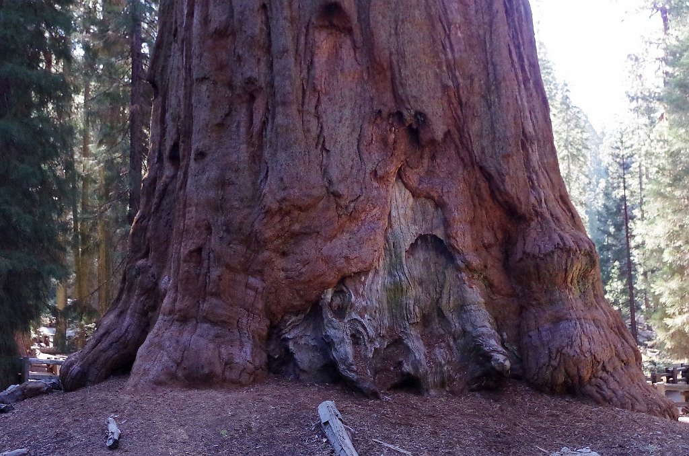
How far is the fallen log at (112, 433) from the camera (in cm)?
507.8
